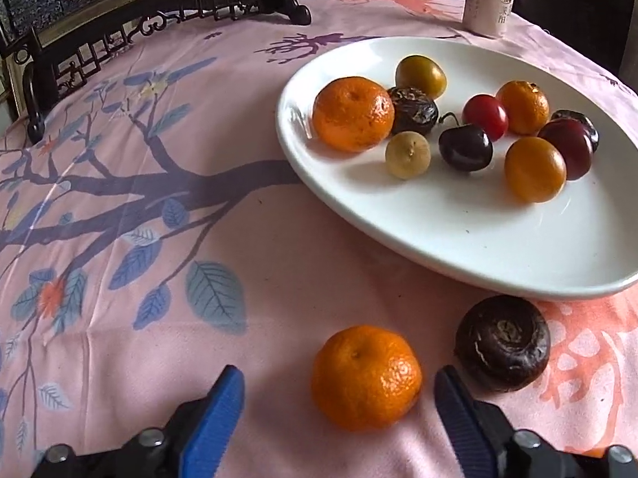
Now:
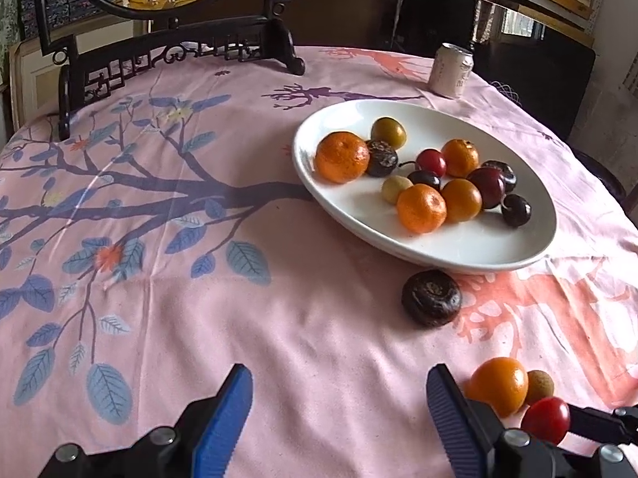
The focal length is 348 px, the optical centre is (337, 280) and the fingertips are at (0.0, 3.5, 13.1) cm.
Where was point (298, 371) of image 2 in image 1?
out of view
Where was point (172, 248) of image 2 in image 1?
[117, 280]
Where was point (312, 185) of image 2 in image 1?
[299, 161]
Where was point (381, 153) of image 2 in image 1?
[412, 104]
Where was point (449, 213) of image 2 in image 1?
[519, 189]
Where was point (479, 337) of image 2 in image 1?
[570, 397]
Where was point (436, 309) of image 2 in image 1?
[513, 371]
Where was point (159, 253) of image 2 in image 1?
[102, 289]
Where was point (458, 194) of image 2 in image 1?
[530, 160]
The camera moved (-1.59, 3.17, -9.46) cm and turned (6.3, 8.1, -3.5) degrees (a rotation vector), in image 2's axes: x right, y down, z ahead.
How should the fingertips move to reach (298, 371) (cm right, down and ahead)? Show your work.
Match in image 1: out of view, so can't triangulate
Depth by eye ≈ 19.2 cm
Right of the camera ≈ -2.2 cm
Down from the camera ≈ 5.2 cm
Offset = (right, down, depth) − fingertips = (-2.2, 5.2, 19.2) − (0.0, 3.5, 13.1) = (-2.2, 1.7, 6.1) cm
Is that point where the fingertips would close? no
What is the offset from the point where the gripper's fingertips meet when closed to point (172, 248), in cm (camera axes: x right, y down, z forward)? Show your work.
Match in image 1: (117, 280)
Lens distortion: too large to triangulate
Depth by eye ≈ 23.3 cm
Right of the camera ≈ -12.1 cm
Down from the camera ≈ -2.3 cm
Offset = (right, down, depth) − fingertips = (-12.1, -2.3, 23.3) − (0.0, 3.5, 13.1) = (-12.1, -5.8, 10.2) cm
Is that point where the fingertips would close? no
